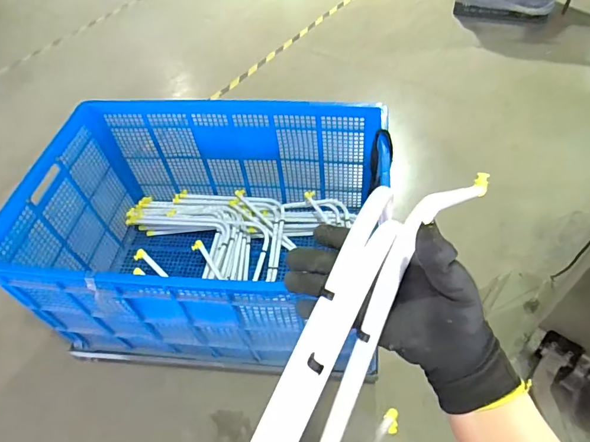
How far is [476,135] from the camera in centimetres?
223.9

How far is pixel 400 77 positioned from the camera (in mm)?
2459

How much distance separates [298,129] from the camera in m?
1.463

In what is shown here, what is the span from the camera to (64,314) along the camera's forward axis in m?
1.317

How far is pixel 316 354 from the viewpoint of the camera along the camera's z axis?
29.5cm

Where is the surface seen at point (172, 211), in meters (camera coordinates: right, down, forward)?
(-0.487, -0.039, 1.669)

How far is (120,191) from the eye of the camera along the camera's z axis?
5.702 feet

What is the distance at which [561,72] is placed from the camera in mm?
2088

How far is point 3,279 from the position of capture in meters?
1.144

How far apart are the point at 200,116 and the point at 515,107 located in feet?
5.528

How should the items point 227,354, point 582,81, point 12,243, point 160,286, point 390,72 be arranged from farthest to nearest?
point 390,72 → point 582,81 → point 227,354 → point 12,243 → point 160,286

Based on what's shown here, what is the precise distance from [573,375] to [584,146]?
1353 millimetres

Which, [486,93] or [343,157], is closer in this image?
[343,157]

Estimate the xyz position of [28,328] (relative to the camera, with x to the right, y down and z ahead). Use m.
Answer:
(-1.018, 0.412, 1.620)

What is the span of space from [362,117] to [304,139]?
0.799 feet

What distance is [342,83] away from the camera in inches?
102.01

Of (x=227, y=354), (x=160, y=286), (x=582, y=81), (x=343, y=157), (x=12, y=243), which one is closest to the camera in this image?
(x=160, y=286)

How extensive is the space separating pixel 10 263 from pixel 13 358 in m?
0.632

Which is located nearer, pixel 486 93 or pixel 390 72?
pixel 486 93

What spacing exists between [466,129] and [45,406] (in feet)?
7.552

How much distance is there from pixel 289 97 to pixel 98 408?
1.972 metres

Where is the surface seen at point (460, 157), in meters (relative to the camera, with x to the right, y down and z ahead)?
(0.920, -0.354, 2.263)

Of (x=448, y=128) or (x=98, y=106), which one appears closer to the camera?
(x=98, y=106)
